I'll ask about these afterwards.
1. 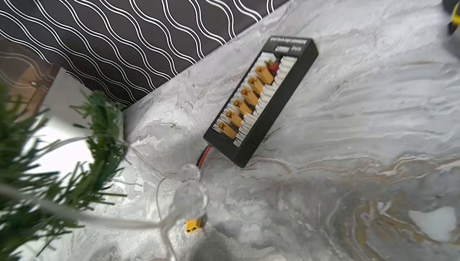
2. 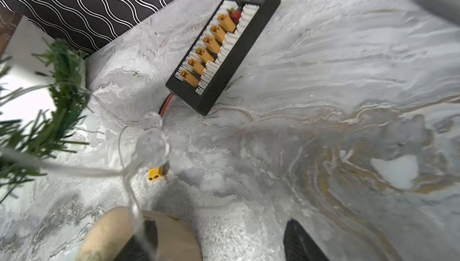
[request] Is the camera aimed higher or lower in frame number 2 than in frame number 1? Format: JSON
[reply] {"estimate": "lower"}
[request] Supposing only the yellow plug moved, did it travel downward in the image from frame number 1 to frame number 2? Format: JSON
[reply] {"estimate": "no"}
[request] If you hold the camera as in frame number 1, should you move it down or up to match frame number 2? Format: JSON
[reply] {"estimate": "down"}
